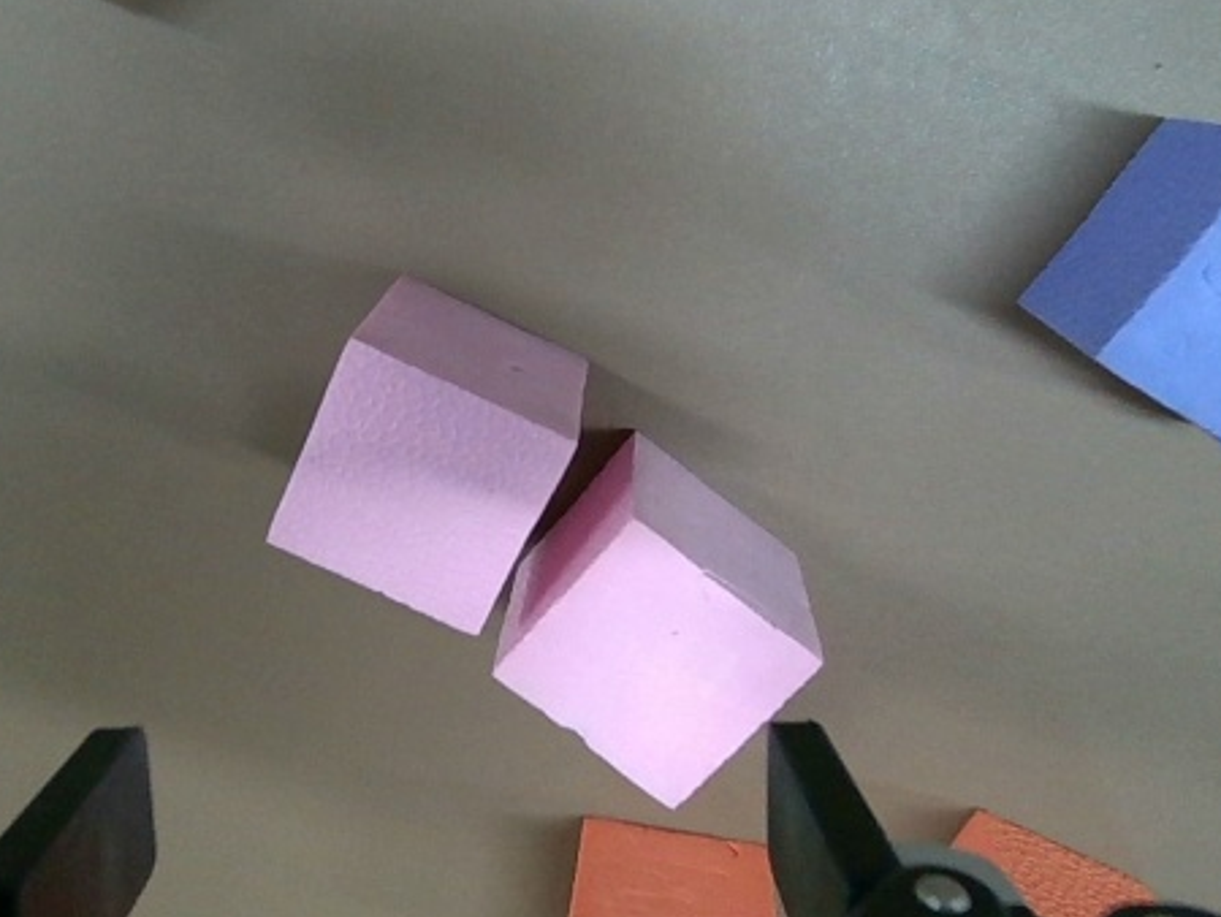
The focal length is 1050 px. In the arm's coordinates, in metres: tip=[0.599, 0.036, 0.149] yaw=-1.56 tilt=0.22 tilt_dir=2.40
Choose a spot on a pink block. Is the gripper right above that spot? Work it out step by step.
Pink block: at (660, 636)
Spot straight below the gripper: (535, 504)
Error right in the image ≈ 0.031 m
Error up in the image ≈ -0.036 m
Image right, in the arm's axes = (cos(yaw), sin(yaw)) = (cos(-1.56), sin(-1.56)) = (0.011, -1.000)
Image up, in the arm's axes = (-sin(yaw), cos(yaw)) = (1.000, 0.011)
Move = error right × image right + error up × image up = 0.031 × (0.011, -1.000) + (-0.036) × (1.000, 0.011) = (-0.036, -0.031) m
Goal = tip + move = (0.599, 0.036) + (-0.036, -0.031) = (0.563, 0.005) m
Length of the move = √((-0.036)² + (-0.031)²) = 0.048 m
Lined up (within 0.02 m)? 0.048 ≥ 0.02, so no
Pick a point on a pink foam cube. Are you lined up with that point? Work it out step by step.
Pink foam cube: at (443, 440)
Spot straight below the gripper: (535, 504)
Error right in the image ≈ -0.022 m
Error up in the image ≈ 0.015 m
Image right, in the arm's axes = (cos(yaw), sin(yaw)) = (cos(-1.56), sin(-1.56)) = (0.011, -1.000)
Image up, in the arm's axes = (-sin(yaw), cos(yaw)) = (1.000, 0.011)
Move = error right × image right + error up × image up = -0.022 × (0.011, -1.000) + 0.015 × (1.000, 0.011) = (0.015, 0.022) m
Goal = tip + move = (0.599, 0.036) + (0.015, 0.022) = (0.614, 0.058) m
Length of the move = √(0.015² + 0.022²) = 0.027 m
Lined up (within 0.02 m)? 0.027 ≥ 0.02, so no
